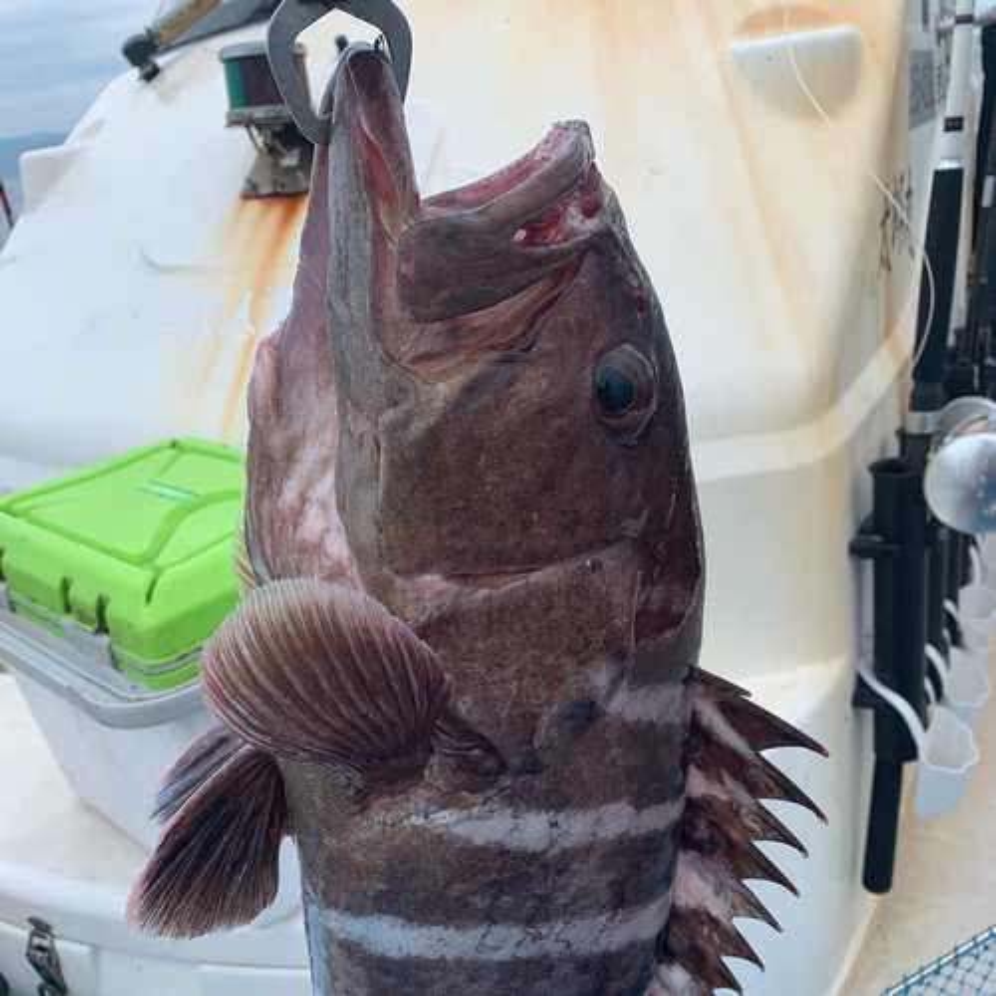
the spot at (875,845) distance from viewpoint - 1.37 m
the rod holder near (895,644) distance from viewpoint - 1.27 m
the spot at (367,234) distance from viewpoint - 0.57 m
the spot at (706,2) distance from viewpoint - 1.29 m
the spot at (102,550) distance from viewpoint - 1.05 m
